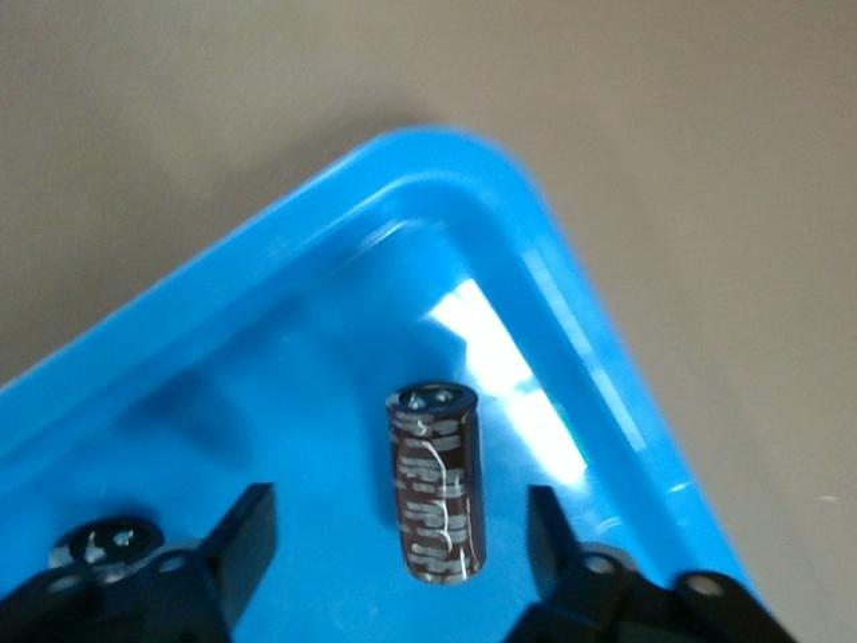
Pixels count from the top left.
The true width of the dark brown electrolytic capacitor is 0.026 metres.
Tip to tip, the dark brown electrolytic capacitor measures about 0.063 metres.
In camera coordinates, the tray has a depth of 0.163 metres.
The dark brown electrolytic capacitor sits 0.153 metres from the camera.
